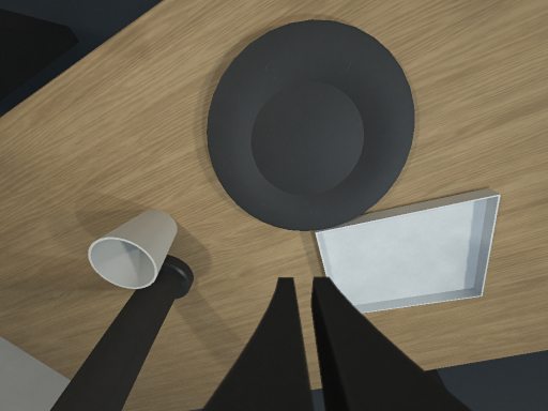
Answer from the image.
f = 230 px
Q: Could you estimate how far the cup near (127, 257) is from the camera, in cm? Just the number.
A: 32.0
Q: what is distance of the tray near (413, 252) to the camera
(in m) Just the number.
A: 0.349
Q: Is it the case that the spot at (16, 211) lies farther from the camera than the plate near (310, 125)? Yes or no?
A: Yes
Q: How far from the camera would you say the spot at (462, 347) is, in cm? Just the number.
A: 45.8
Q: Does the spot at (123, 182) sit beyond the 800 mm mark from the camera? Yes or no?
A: No
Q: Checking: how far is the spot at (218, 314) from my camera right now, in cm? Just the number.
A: 44.6
